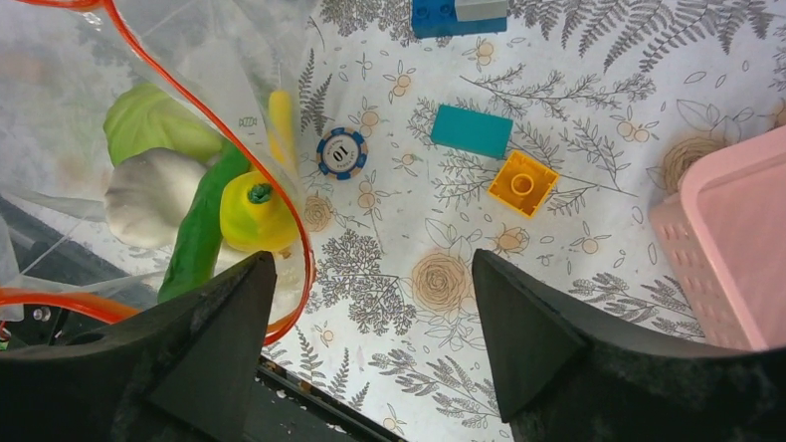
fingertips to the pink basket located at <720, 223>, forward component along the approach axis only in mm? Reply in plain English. 71 mm or so.
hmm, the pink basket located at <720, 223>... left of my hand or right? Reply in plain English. Right!
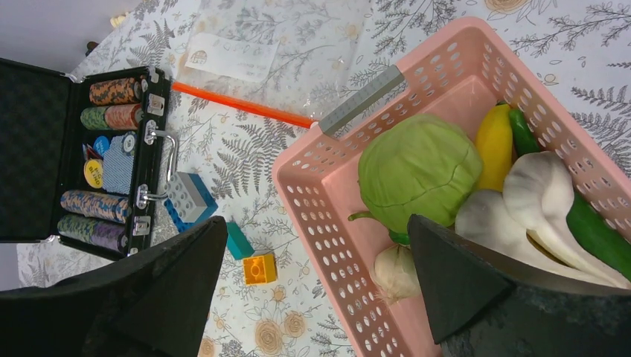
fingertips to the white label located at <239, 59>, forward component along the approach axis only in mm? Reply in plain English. 319 mm or so.
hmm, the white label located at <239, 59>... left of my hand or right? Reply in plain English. Left!
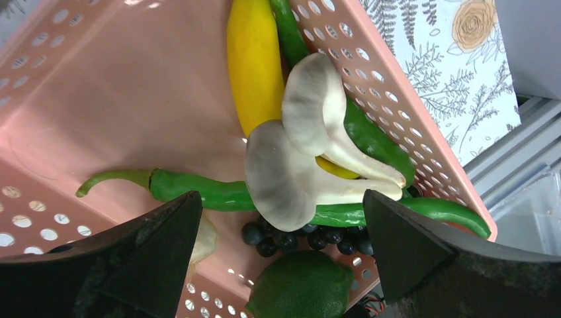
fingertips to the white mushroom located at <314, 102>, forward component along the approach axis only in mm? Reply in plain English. 43 mm or so.
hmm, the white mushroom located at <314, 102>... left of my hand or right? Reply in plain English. Right!
